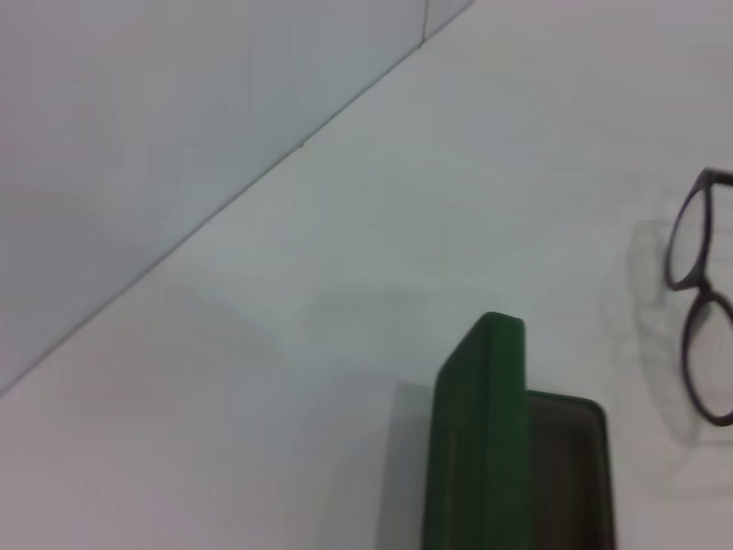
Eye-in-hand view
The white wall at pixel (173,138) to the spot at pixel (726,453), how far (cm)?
30.1

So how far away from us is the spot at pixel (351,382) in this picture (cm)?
34.5

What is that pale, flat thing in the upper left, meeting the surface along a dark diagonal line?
It looks like a plain white wall or upright panel.

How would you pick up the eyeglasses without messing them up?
Hold them gently by the frame and keep from touching or pressing on the lenses.

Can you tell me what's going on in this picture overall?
A mostly empty pale surface runs up to a light panel along a diagonal edge. A dark green, blocky item with a dark part beside it sticks up from the bottom, and black-framed glasses are partly in view at the right. The picture is a bit blurry, with soft shadows on the surface.

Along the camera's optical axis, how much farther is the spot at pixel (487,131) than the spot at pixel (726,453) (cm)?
12.8

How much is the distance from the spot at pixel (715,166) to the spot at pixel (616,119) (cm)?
6.8

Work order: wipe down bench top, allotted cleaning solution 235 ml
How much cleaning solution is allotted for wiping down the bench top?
235 ml

